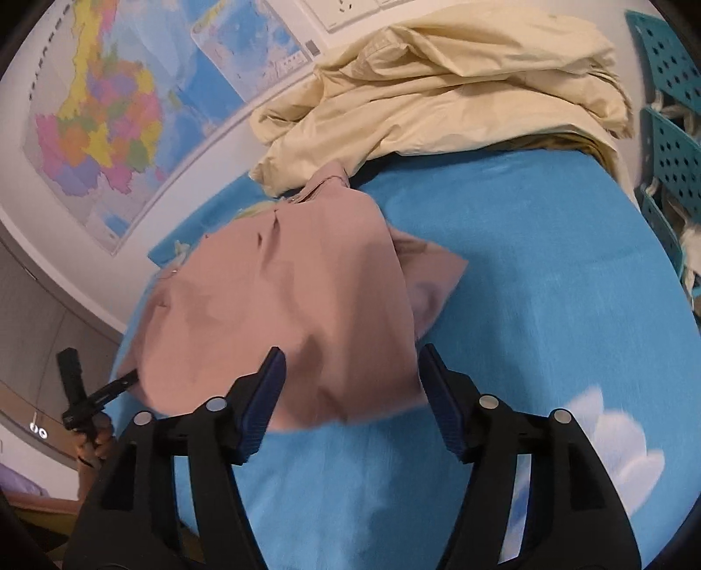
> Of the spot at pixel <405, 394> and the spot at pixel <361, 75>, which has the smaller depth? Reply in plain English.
Comparing the spot at pixel <405, 394> with the spot at pixel <361, 75>, the nearer to the camera is the spot at pixel <405, 394>.
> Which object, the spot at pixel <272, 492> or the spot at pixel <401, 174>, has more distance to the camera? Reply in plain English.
Comparing the spot at pixel <272, 492> with the spot at pixel <401, 174>, the object at greater depth is the spot at pixel <401, 174>.
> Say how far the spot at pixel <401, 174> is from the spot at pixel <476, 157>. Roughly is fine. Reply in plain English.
The 3D distance between the spot at pixel <401, 174> and the spot at pixel <476, 157> comes to 3 inches.
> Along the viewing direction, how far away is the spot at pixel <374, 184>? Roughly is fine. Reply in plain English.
Relative to the camera, the spot at pixel <374, 184> sits at a depth of 11 inches.
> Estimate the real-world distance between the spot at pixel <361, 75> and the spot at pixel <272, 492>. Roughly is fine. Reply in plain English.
The spot at pixel <361, 75> and the spot at pixel <272, 492> sit about 14 inches from each other.
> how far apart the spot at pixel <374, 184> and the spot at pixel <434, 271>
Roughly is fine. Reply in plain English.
A straight line from the spot at pixel <374, 184> to the spot at pixel <434, 271> would be 6 inches long.
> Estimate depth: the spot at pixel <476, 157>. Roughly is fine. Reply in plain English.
In this image, the depth of the spot at pixel <476, 157> is roughly 9 inches.
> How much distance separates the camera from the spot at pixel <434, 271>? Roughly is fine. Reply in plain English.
Judging by eye, the spot at pixel <434, 271> is 6 inches from the camera.
